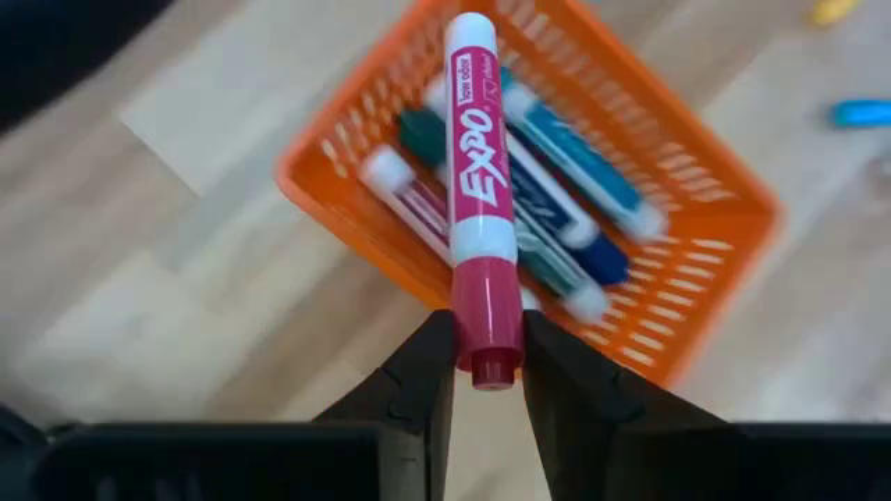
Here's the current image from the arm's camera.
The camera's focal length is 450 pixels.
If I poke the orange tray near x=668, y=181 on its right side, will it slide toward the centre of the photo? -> Yes.
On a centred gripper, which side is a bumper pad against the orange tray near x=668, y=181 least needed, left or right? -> Left.
